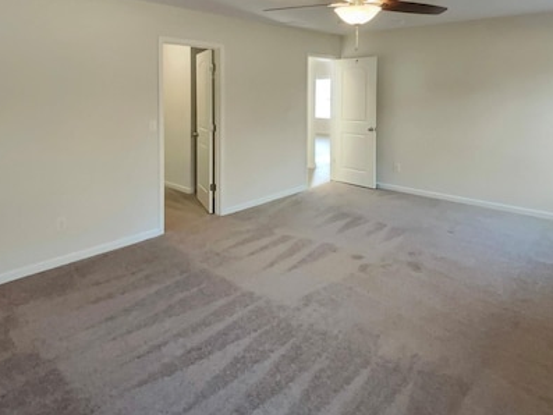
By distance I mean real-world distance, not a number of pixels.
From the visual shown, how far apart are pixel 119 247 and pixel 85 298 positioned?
113 cm

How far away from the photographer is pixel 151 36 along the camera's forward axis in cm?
433

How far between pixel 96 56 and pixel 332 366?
332 cm

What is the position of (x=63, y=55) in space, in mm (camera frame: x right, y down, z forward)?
(-1842, -1326, 3716)

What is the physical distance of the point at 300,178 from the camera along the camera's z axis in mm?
6616

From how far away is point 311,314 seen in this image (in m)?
3.09

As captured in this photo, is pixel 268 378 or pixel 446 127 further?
pixel 446 127

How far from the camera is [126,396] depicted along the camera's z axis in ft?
7.53

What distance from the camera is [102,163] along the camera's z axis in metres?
4.19

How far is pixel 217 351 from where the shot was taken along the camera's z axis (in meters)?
2.66

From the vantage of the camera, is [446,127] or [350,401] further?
[446,127]

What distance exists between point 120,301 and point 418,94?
4922 mm

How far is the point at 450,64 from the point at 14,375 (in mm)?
5789

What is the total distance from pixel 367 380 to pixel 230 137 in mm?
3671

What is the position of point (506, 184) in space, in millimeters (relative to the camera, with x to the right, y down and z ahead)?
(2949, -309, 5598)

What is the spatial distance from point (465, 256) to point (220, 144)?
2996 mm

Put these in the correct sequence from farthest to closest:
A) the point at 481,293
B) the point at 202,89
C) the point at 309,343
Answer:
the point at 202,89, the point at 481,293, the point at 309,343

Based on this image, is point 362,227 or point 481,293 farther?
point 362,227

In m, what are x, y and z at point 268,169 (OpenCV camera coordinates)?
(-0.11, -0.54, 6.04)

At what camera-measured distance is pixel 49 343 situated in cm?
276

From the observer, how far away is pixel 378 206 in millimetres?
5819

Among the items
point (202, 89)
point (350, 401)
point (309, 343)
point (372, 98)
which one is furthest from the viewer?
point (372, 98)

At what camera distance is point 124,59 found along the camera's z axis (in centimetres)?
415
